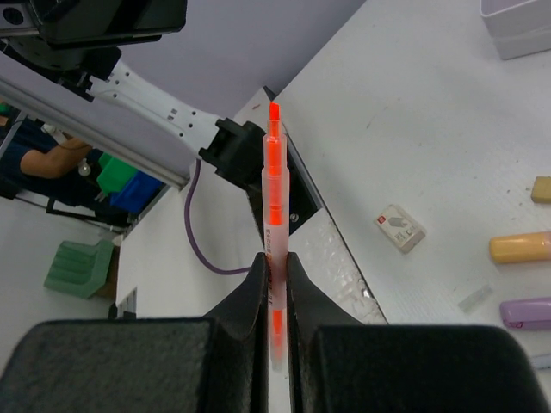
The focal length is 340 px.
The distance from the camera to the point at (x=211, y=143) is 0.5 m.
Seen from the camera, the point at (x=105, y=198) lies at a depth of 1.5 m.
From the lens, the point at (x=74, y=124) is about 0.7 m away.
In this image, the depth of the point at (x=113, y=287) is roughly 2.4 m.
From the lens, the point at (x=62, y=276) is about 2.3 m away.
